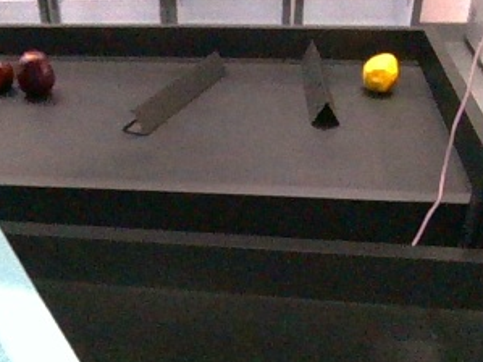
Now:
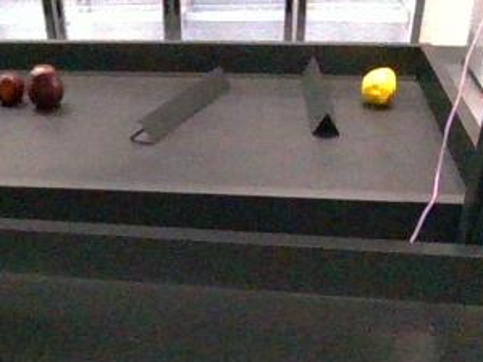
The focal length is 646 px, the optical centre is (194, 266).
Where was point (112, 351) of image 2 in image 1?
out of view
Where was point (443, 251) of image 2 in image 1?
[450, 256]
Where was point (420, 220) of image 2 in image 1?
[425, 221]
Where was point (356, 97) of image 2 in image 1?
[356, 84]
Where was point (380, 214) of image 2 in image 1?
[383, 214]
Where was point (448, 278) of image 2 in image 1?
[453, 284]
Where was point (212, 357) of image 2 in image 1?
out of view
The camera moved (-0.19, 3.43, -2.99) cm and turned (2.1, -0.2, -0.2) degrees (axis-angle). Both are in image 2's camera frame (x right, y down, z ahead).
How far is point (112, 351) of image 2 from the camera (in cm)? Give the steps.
Match in image 1: out of view, so can't triangulate
Depth: about 72.1 cm
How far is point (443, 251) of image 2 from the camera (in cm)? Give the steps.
Match in image 1: (450, 256)
Lens distortion: small
With the camera's turn undone = (450, 256) rotated by (-2.1, 0.2, 0.2) degrees = (453, 281)
Shift in y = 281 - 251 = 30 px
Pixels from centre = 281 - 266 = 15 px
Depth = (focal length * move down - pixels from centre * move ahead) / shift = (646 * 3.43 - 15 * (-2.99)) / 30 = (2215.78 - (-44.85)) / 30 = 2260.63 / 30 = 75.4 cm
